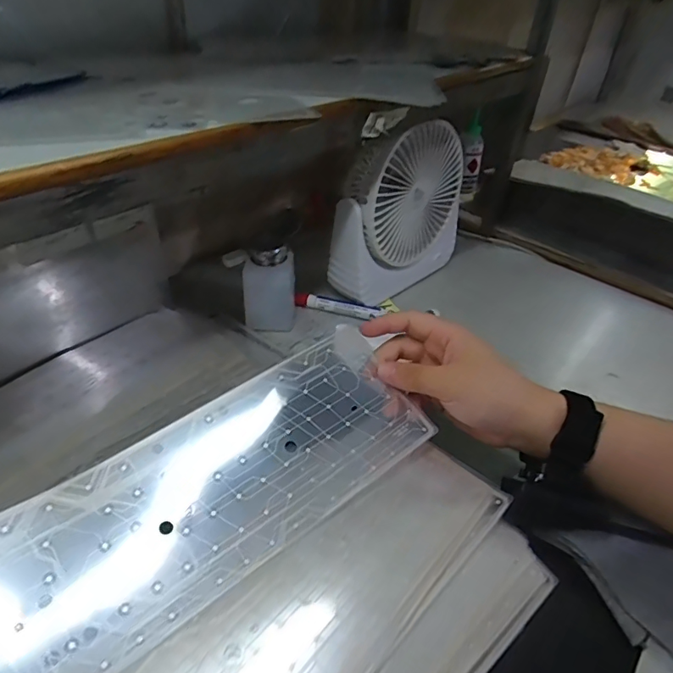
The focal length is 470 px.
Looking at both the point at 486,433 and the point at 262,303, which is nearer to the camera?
the point at 486,433

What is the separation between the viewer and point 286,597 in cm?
28.7

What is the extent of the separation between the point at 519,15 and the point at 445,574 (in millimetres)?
718

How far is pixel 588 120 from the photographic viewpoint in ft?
5.170

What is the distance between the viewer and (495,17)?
2.360ft

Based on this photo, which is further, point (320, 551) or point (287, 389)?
point (287, 389)

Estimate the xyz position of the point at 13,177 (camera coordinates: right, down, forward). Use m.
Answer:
(-0.155, -0.076, 0.228)

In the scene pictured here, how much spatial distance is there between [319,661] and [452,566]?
10.4 cm

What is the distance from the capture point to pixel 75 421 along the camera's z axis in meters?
0.388

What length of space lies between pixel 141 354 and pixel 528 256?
57.5 cm

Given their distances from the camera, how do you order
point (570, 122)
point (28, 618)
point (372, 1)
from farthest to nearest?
1. point (570, 122)
2. point (372, 1)
3. point (28, 618)

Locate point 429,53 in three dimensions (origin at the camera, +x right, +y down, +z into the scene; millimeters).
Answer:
(152, -463, 774)

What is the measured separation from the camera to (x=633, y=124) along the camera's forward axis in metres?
1.565

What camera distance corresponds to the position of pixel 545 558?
343 mm

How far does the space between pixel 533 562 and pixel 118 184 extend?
1.191ft

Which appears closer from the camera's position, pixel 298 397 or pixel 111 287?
pixel 298 397

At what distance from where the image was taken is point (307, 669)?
0.835 feet

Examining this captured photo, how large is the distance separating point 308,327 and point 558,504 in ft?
1.052

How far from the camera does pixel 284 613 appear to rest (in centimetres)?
28.0

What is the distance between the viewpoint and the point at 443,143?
54.2cm

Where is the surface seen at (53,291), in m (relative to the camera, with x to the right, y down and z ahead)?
(-0.270, -0.043, 0.451)

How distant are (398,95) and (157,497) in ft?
1.141

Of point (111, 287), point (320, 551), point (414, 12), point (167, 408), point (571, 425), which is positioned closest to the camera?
point (320, 551)
